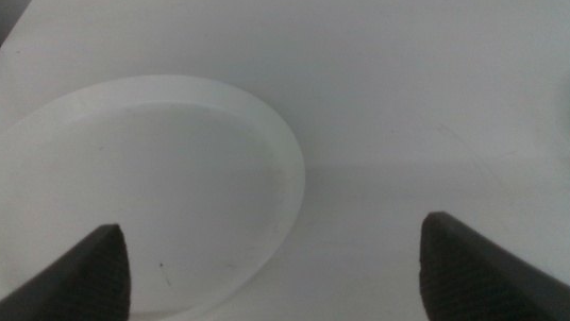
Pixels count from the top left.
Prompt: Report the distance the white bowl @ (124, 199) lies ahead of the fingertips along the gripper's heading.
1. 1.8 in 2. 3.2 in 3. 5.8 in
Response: 3

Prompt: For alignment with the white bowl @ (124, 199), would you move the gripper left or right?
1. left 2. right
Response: 1

